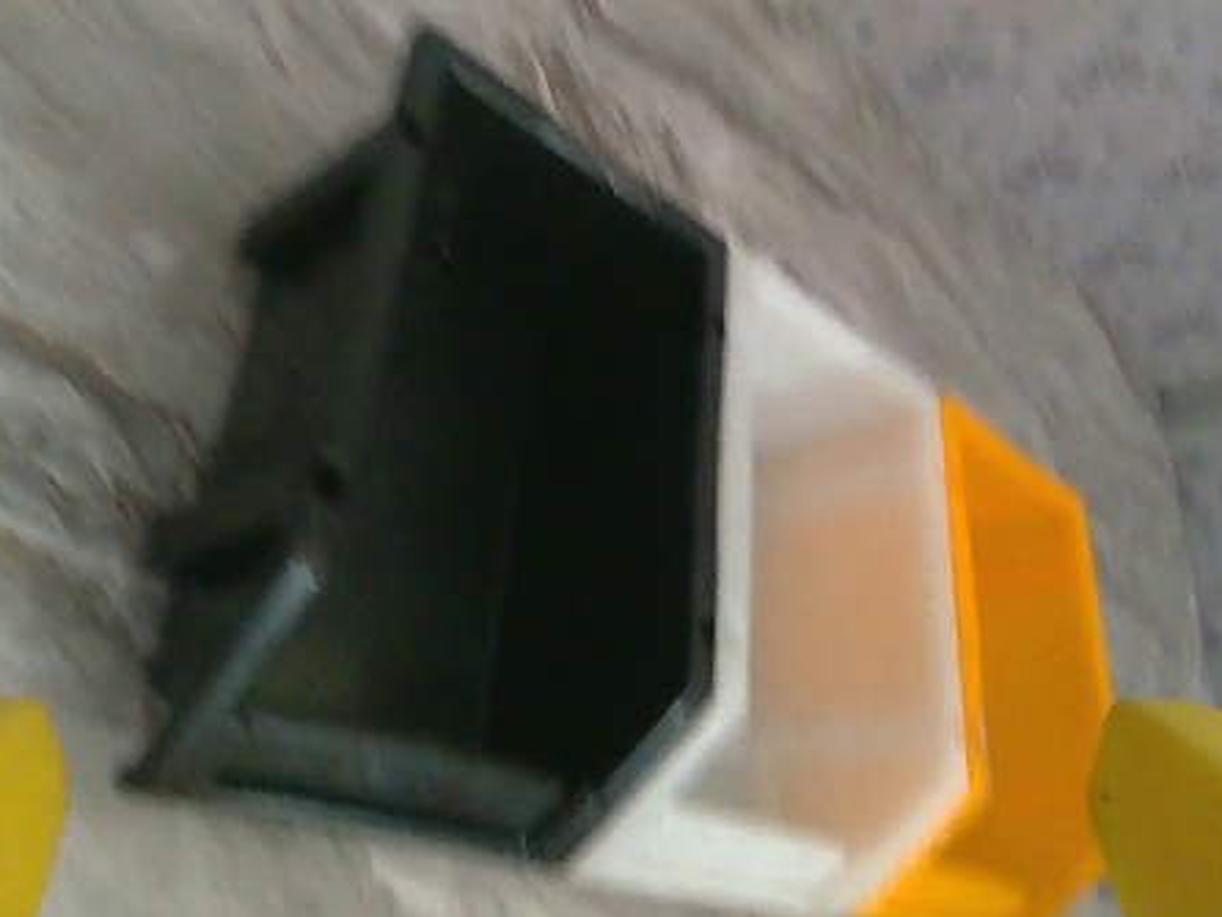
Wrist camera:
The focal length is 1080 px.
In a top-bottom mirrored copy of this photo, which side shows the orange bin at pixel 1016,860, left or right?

right

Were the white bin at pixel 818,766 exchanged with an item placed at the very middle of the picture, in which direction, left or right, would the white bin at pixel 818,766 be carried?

left

